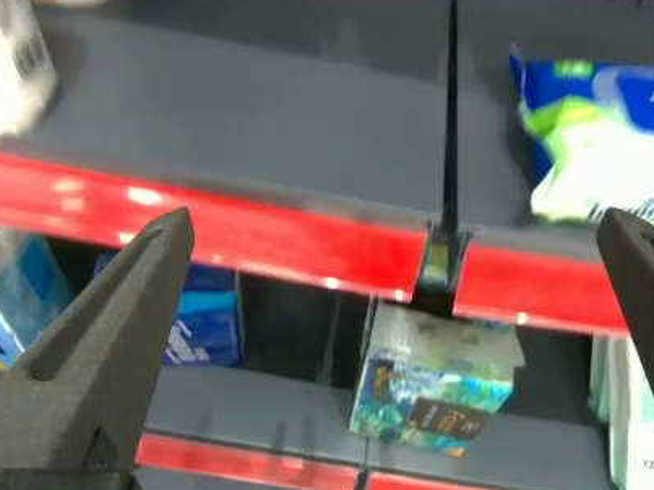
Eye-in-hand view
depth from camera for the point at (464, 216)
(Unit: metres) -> 0.281 metres
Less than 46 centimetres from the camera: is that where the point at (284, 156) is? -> yes
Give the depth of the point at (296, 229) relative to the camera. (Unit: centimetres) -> 27.3 centimetres
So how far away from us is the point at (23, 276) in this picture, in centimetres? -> 57.6 centimetres
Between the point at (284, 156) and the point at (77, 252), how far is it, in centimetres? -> 50.4 centimetres
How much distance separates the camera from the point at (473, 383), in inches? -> 18.8 inches
